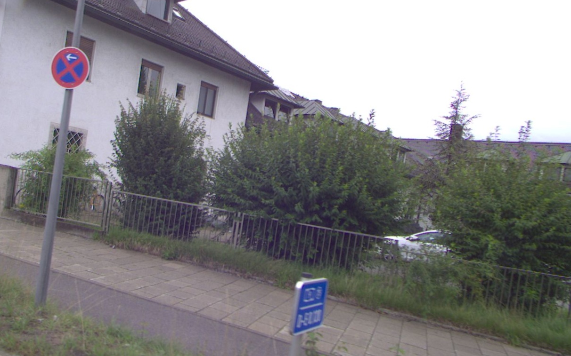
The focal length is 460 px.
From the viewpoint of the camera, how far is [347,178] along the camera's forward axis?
9.37m

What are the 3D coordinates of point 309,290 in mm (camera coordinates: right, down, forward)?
(417, 1921, 8276)

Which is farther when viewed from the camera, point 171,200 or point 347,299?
point 171,200

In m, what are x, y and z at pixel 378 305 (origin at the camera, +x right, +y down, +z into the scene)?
(1.55, 2.07, 7.99)

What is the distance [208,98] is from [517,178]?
13.9 meters

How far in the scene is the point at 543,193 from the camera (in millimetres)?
8852

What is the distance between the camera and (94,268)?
23.1 ft

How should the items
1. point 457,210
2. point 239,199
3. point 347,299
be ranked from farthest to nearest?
point 457,210 > point 239,199 > point 347,299

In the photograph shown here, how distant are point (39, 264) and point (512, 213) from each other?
8292mm

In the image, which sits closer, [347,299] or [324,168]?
[347,299]

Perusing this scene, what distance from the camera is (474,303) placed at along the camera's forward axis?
9.17m

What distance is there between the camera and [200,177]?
35.7 feet

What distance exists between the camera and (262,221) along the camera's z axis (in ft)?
30.6

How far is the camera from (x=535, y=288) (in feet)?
29.3

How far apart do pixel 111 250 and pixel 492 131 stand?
26.5 feet

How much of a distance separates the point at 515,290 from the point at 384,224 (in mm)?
2599

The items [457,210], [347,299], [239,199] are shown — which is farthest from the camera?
[457,210]

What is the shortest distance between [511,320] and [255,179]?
5022 millimetres

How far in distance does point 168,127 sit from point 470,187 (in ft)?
20.9

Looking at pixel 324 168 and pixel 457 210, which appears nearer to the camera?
pixel 324 168

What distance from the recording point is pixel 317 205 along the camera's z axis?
29.4 feet

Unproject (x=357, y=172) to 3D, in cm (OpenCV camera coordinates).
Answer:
(137, -10, 930)

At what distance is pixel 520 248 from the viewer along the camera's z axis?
9.03m
